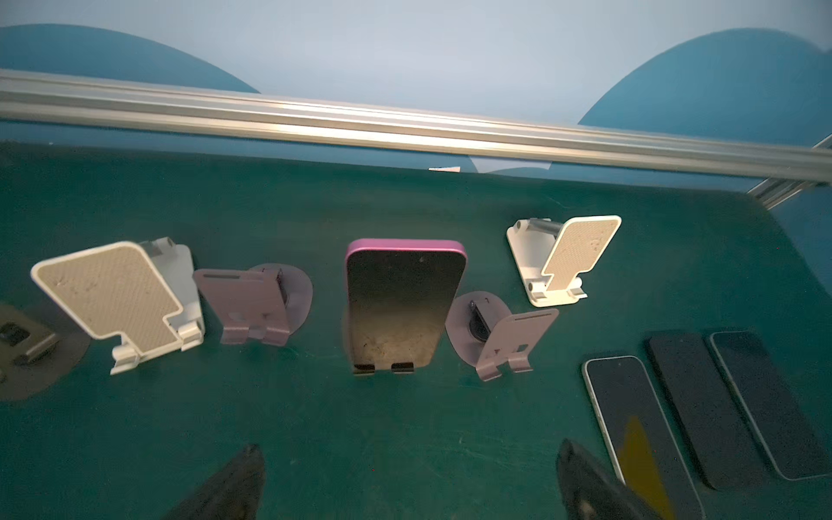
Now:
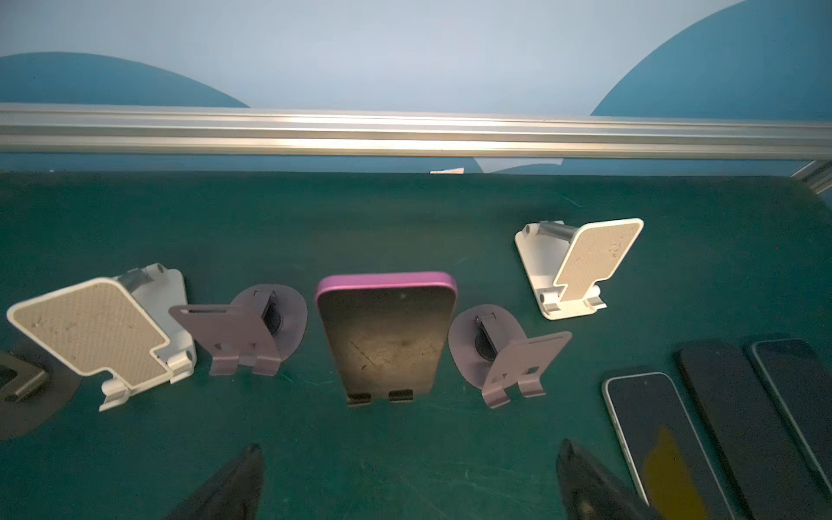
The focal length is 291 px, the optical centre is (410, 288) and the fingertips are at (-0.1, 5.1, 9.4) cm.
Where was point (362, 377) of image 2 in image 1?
[371, 345]
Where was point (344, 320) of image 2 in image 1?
[367, 283]
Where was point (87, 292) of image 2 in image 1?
[110, 255]
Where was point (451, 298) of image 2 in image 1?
[461, 265]
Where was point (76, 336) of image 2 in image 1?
[94, 298]
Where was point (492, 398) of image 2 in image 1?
[485, 372]
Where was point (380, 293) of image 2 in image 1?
[403, 256]
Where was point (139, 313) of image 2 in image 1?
[157, 279]
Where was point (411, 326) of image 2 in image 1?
[425, 293]
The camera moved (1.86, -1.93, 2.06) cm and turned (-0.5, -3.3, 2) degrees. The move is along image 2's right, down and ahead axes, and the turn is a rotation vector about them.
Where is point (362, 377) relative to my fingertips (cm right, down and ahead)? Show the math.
Same point in image 1: (371, 345)
Lens distortion: small, but non-square pixels can throw off triangulation
Depth by eye ≈ 21.0 cm
Right of the camera ≈ -3.4 cm
Down from the camera ≈ 5.9 cm
From the fingertips = (right, down, depth) − fingertips = (-3.4, 5.9, 21.0) − (-0.1, 5.1, 9.4) = (-3.3, 0.8, 11.6) cm
Would the fingertips close on that exact spot? no
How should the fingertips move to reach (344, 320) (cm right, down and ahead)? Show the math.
Same point in image 1: (367, 283)
Lens distortion: small
With the camera's turn undone = (367, 283) rotated by (0.5, 3.3, -2) degrees = (384, 282)
Shift in x = 384 − 344 = 40 px
Pixels from centre = 384 − 410 = -26 px
Depth = (focal length × move right − pixels from centre × move ahead) ÷ shift = (291 × 1.86 − (-26) × 2.06) ÷ 40 = (541.26 − (-53.56)) ÷ 40 = 594.82 ÷ 40 = 14.9 cm
Right of the camera ≈ -3.3 cm
Down from the camera ≈ 1.5 cm
From the fingertips = (right, down, depth) − fingertips = (-3.3, 1.5, 14.9) − (-0.1, 5.1, 9.4) = (-3.2, -3.6, 5.5) cm
Would the fingertips close on that exact spot? no
